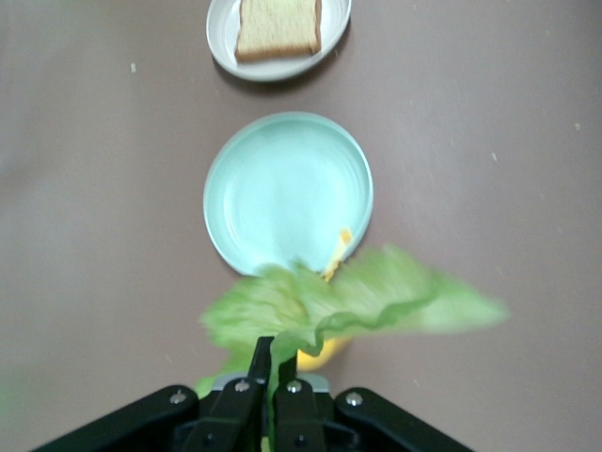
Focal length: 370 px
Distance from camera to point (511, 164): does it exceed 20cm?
Yes.

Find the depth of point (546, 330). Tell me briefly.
I'd say 34.6cm.

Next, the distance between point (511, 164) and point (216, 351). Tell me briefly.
approx 38.6cm

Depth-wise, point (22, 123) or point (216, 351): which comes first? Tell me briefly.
Should be point (216, 351).

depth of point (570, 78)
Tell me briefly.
Its depth is about 39.2cm.

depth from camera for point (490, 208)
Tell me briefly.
38.2cm or so.

